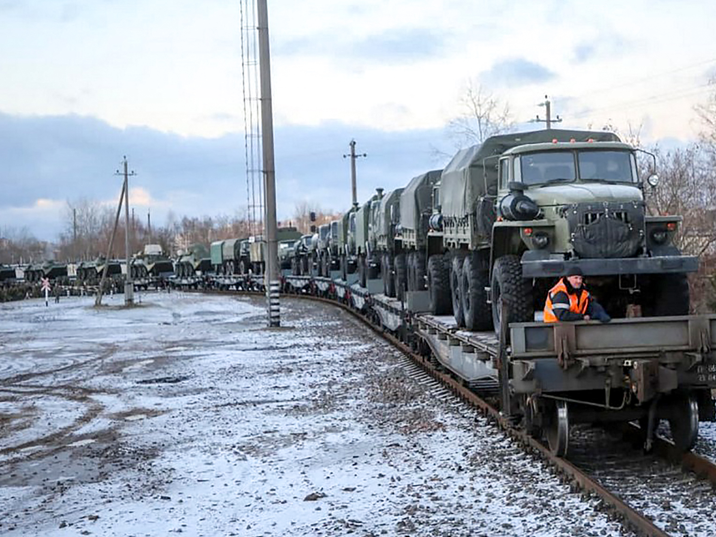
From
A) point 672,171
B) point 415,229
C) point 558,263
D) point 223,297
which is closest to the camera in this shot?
point 558,263

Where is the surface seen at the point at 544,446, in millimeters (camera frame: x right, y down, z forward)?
(1773, 1699, 9213)

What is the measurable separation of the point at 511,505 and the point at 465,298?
17.8 feet

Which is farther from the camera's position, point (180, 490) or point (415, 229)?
point (415, 229)

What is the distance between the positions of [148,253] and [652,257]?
206ft

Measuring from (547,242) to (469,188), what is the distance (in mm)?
2609

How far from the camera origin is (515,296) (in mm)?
10351

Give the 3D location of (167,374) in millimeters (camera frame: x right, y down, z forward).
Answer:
(-3429, 1917, 17509)

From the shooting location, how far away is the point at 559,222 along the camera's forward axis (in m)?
10.2

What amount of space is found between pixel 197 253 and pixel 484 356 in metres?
54.9

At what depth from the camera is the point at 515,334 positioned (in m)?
8.11

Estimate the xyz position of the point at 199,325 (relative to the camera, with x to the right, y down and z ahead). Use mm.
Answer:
(-4854, 1747, 29789)

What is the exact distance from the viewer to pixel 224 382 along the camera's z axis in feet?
52.9

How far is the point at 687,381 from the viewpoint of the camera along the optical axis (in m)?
8.10

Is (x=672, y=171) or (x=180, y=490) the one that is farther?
(x=672, y=171)

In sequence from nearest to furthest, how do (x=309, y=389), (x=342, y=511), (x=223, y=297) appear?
1. (x=342, y=511)
2. (x=309, y=389)
3. (x=223, y=297)

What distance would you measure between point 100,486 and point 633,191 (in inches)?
247

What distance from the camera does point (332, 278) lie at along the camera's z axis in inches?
1371

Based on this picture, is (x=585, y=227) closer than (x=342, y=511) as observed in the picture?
No

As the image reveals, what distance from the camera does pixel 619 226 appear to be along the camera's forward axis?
32.4 ft

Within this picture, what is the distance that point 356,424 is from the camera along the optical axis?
38.1 feet

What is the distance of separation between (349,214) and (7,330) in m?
11.7

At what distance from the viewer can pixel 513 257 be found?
34.9 ft
